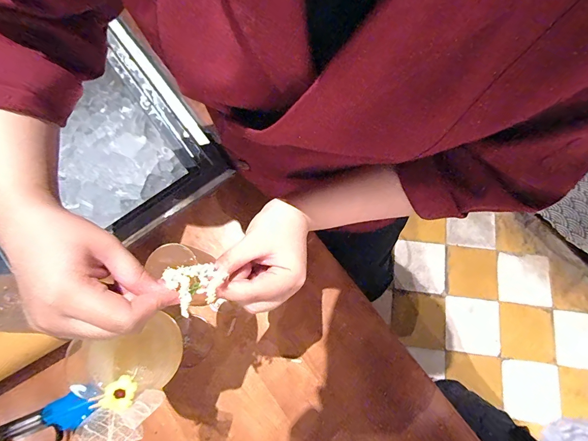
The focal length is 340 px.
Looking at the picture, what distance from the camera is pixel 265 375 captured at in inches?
18.51

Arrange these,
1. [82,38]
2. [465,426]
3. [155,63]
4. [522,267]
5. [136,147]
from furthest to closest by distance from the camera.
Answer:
[522,267] > [136,147] > [155,63] > [465,426] > [82,38]

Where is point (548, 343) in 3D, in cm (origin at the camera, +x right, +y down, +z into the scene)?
(96.7, 46.8, 128.2)

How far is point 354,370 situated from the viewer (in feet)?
1.561

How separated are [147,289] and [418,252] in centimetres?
128.4

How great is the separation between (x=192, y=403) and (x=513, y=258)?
4.441 feet

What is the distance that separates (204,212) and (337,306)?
25.4 cm

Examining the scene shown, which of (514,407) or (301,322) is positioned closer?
(301,322)

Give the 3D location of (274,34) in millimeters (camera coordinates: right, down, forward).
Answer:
(-11, -105, 190)

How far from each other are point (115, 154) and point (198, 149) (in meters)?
0.195

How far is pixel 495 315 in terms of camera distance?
1300 millimetres

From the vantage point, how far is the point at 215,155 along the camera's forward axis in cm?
56.4

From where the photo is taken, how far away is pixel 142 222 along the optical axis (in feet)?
1.753

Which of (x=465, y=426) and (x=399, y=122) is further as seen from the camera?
(x=465, y=426)

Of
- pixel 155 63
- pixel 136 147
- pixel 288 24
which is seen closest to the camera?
pixel 288 24

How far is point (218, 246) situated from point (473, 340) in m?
1.172

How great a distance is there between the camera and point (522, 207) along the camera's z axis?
32.9 centimetres

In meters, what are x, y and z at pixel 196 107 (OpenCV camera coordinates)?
(-0.168, -0.195, 0.580)

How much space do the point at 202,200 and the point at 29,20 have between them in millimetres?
309

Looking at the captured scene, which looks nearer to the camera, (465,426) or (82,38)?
(82,38)

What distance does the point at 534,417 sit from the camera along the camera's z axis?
3.663 ft

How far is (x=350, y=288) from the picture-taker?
50.0 cm

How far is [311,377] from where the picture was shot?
468 mm
